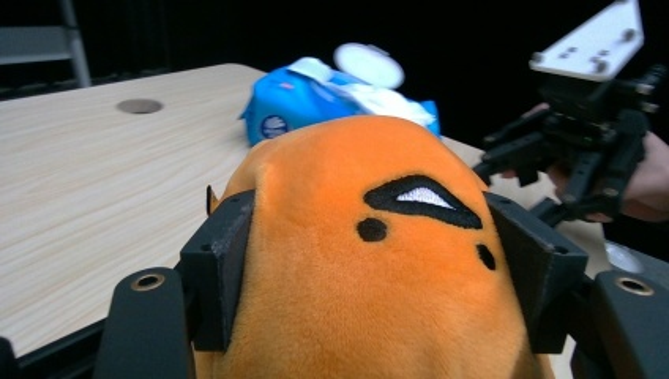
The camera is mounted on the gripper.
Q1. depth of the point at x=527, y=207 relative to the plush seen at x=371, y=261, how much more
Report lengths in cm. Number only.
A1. 28.9

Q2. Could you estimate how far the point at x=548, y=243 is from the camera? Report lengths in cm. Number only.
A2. 7.1

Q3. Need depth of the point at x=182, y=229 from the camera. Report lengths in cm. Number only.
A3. 25.2

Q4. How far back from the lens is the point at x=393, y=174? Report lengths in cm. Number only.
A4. 8.7

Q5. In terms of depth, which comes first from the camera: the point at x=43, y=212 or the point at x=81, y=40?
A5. point at x=43, y=212

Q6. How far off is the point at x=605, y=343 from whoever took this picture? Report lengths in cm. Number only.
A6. 5.8

